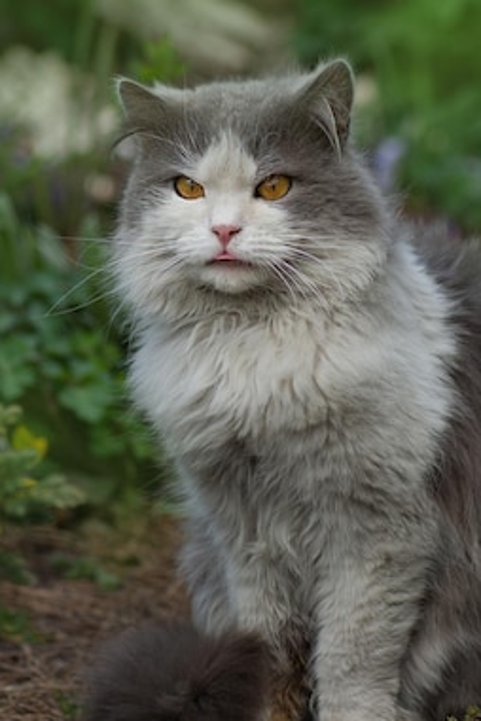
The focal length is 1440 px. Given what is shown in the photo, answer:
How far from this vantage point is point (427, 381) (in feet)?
9.25

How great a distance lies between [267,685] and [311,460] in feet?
1.62

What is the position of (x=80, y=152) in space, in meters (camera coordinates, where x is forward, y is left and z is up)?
(5.19, 0.57, 0.75)

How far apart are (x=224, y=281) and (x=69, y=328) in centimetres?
176

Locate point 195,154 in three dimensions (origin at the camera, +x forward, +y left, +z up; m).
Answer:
(2.80, 0.09, 0.40)

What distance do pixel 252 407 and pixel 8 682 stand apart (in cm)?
116

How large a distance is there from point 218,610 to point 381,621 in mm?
438

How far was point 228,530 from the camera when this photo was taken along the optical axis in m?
2.94

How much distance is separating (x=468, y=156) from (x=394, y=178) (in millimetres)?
1668

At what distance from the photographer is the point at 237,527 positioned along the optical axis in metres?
2.91

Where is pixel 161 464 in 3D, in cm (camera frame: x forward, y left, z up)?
(342, 18, -25)

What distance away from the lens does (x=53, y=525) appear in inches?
171

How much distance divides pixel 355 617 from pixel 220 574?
1.28ft

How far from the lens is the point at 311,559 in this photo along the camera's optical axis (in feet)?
9.38

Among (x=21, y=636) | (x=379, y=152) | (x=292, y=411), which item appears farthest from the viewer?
(x=379, y=152)

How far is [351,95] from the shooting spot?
111 inches

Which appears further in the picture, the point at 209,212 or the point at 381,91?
the point at 381,91

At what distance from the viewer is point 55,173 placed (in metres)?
5.09

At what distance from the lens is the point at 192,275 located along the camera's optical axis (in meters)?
2.78

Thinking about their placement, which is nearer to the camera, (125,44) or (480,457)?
(480,457)

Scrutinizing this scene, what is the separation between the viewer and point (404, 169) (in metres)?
6.27

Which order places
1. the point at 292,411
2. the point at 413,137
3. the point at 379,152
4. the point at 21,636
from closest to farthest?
1. the point at 292,411
2. the point at 21,636
3. the point at 379,152
4. the point at 413,137

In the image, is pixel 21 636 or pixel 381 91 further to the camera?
pixel 381 91
